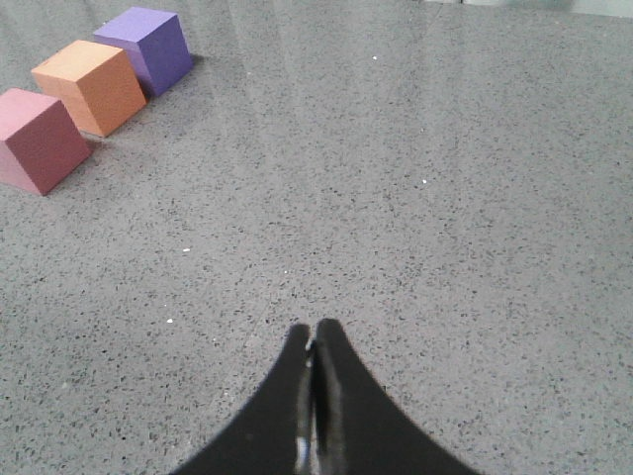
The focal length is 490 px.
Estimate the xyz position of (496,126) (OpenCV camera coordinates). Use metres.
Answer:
(0.154, -0.084, 0.414)

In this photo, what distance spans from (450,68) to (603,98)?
0.447 feet

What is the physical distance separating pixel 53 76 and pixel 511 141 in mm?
394

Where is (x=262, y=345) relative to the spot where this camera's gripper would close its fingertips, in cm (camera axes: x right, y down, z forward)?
(-3.4, 4.1, 18.1)

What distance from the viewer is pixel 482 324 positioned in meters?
0.29

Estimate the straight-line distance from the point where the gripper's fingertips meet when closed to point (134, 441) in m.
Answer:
0.20

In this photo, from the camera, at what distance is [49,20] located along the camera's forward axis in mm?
660

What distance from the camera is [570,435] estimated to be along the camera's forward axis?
24.7 cm

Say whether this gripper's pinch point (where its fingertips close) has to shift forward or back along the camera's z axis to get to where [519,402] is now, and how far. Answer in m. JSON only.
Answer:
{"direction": "forward", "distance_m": 0.143}

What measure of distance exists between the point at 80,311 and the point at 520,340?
280 millimetres

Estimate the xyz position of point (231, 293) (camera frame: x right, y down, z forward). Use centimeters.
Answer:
(-5.5, 4.5, 32.6)

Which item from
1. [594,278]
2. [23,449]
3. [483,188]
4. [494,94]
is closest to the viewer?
[23,449]

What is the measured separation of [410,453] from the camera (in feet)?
0.21

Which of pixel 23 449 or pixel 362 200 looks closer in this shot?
pixel 23 449

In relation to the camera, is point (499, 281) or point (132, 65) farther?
point (132, 65)

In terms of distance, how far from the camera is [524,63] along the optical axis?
47.2cm

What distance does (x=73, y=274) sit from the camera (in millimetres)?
352

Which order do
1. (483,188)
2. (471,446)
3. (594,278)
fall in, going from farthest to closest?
(483,188) → (594,278) → (471,446)

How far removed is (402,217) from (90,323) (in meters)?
0.23

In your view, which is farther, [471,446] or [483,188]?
[483,188]

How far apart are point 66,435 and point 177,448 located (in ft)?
0.22

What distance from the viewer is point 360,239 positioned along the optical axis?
0.35 meters

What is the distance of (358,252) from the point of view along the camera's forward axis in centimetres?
33.8

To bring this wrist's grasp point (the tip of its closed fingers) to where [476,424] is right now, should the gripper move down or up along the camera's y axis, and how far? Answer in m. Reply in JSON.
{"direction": "down", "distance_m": 0.071}

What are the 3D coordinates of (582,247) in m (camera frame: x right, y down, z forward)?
(0.176, 0.014, 0.321)

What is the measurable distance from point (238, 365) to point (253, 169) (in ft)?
0.58

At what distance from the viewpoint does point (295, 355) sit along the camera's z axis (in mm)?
96
